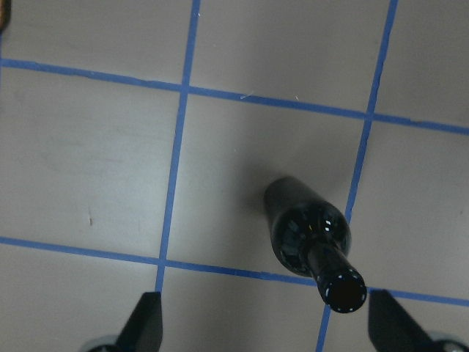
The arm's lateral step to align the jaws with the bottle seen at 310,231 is 5 cm right.
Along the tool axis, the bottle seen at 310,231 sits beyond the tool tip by 13 cm.
